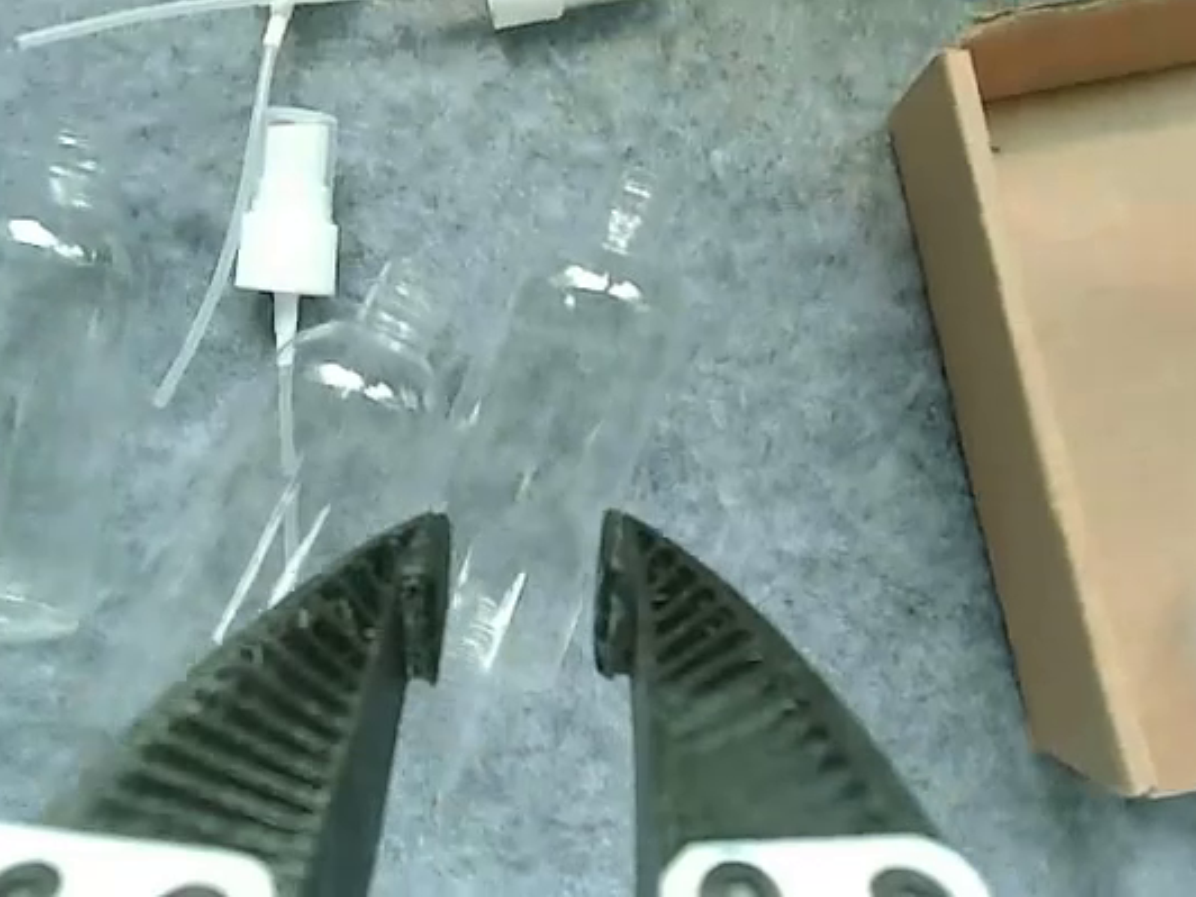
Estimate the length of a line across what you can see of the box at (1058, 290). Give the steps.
Physical span ≈ 15.8 cm
Opposite edges: (1058, 3), (1058, 760)
Span in the image = 760 - 3 = 757 px
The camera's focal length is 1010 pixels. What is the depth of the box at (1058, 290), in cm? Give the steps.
Depth = focal length × physical span / span in the image = 1010 × 15.8 / 757 = 21.1 cm
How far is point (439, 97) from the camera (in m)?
0.251
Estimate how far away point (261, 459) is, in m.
0.242
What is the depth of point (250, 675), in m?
0.096
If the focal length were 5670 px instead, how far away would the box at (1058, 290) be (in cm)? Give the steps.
Depth = focal length × physical span / span in the image = 5670 × 15.8 / 757 = 118.3 cm
